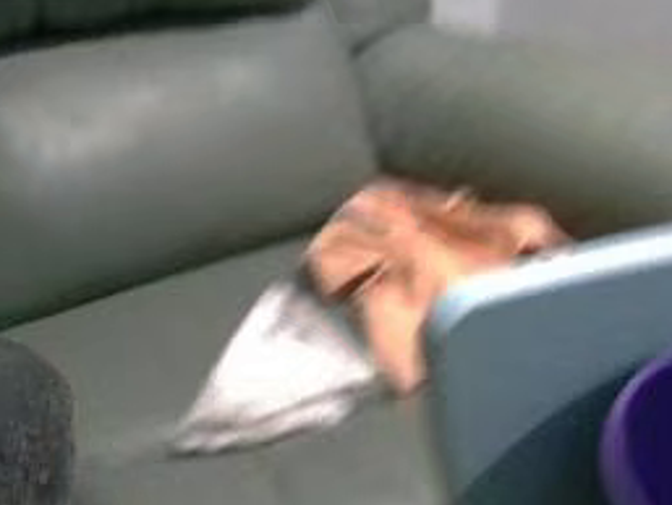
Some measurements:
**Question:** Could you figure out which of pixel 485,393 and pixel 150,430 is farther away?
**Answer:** pixel 150,430

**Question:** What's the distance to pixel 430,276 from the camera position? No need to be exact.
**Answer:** ~0.98 m

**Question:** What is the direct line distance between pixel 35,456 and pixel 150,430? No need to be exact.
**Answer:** ~0.76 m

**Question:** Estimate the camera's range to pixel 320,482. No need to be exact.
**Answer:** ~0.75 m

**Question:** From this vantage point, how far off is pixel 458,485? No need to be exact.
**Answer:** ~0.59 m

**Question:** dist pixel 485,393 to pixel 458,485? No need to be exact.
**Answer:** ~0.06 m

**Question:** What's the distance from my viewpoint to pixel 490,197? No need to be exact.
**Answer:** ~1.10 m

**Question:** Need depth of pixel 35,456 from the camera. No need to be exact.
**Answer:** ~0.09 m

